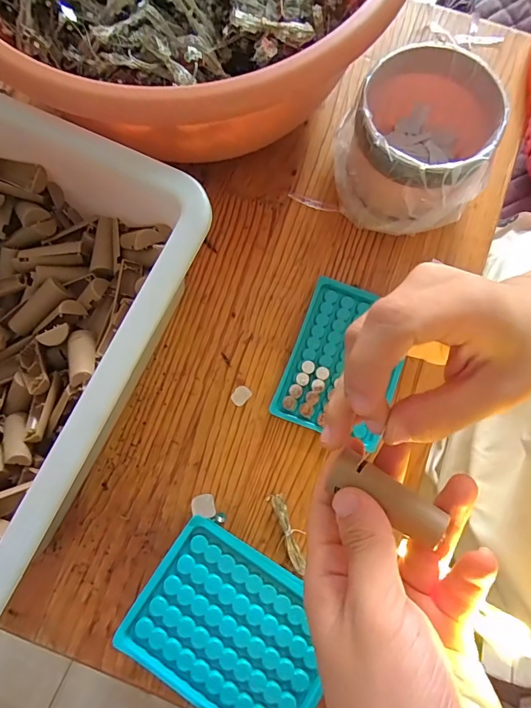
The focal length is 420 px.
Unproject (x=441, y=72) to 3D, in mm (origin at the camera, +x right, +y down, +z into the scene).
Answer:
(151, -241, 360)

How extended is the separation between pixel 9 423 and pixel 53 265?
0.123 m

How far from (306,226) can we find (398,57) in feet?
0.505

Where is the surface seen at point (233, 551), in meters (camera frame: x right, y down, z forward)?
(-0.022, 0.140, 0.296)

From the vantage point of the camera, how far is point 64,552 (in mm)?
342

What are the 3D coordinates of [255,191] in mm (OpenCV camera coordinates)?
(-10, -158, 407)

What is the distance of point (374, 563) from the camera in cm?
15.3

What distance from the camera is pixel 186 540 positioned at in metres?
0.295

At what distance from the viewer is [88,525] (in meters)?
0.345

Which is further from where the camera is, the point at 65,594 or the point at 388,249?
the point at 388,249

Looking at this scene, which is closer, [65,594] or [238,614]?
[238,614]

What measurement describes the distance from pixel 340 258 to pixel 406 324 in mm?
267

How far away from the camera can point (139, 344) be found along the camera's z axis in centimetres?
26.0

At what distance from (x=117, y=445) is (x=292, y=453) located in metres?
0.150

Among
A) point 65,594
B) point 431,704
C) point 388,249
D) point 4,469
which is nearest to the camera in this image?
point 431,704

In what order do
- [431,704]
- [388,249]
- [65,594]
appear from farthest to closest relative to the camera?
[388,249], [65,594], [431,704]

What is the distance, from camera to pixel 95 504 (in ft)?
1.144

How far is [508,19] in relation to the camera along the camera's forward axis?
578mm

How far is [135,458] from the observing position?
0.357 meters

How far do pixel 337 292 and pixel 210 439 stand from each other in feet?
0.567

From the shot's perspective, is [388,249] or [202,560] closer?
[202,560]

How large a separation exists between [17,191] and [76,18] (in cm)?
13.1

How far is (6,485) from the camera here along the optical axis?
0.273 meters
